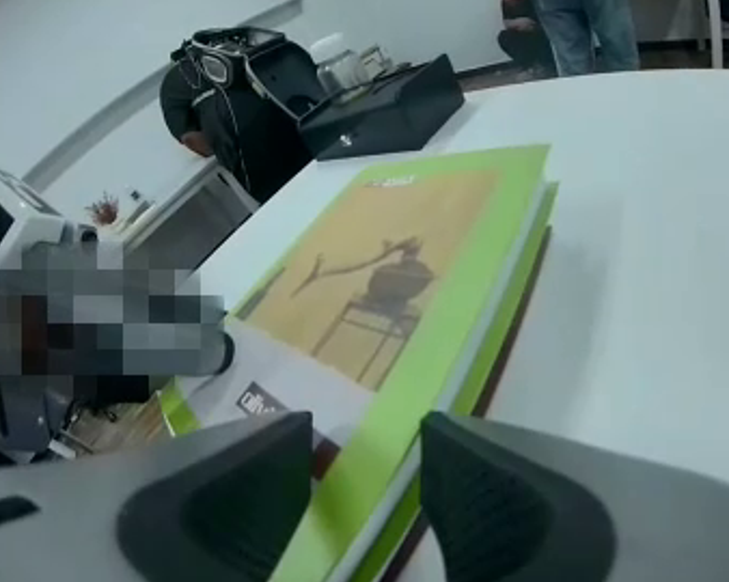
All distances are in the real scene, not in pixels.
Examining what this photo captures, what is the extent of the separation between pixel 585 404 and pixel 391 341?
10.0 cm

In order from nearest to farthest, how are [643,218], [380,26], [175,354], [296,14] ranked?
[175,354] → [643,218] → [296,14] → [380,26]

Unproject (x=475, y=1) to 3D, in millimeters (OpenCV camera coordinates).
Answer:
(978, -2493, 2094)

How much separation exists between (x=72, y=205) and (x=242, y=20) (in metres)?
1.959

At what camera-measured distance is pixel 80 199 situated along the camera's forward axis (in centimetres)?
177.2

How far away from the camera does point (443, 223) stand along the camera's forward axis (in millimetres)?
171

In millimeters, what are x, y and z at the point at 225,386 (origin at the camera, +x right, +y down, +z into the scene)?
(-76, 54, 170)

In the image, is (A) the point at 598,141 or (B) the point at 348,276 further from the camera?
(A) the point at 598,141

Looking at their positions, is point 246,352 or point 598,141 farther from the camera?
point 598,141

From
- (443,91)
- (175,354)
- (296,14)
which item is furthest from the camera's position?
(296,14)

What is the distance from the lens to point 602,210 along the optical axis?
20.0 centimetres

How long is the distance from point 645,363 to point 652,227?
101mm

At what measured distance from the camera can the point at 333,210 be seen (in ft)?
0.828

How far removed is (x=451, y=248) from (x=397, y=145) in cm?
30.5

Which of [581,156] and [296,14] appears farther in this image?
[296,14]

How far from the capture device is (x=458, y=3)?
2.190 m

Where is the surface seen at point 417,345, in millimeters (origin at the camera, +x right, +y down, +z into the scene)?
(22, 23, 135)

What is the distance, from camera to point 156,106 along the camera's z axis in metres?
1.916

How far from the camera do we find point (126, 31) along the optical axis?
154.8cm

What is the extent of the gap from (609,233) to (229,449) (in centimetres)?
24.0

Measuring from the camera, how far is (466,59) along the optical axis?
2.620 metres

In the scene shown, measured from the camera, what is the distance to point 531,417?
147mm

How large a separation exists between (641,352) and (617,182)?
14.9 cm
